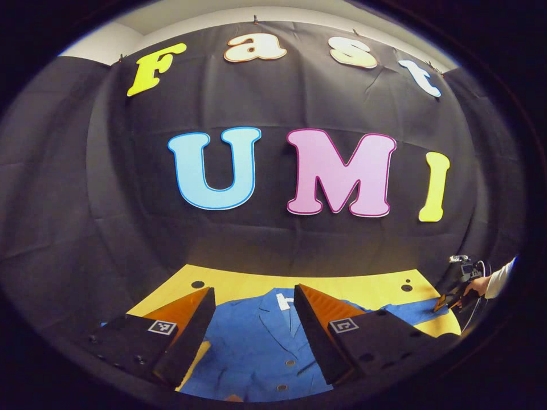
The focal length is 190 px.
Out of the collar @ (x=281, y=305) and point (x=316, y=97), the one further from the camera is the collar @ (x=281, y=305).
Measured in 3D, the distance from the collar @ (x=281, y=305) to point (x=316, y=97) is 70.7 cm.
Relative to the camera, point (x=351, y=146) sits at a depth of 44.9 cm.
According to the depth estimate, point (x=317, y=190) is 52.0 cm from the camera.
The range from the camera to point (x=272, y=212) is 56.3 cm.
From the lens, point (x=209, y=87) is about 42.3 cm away.
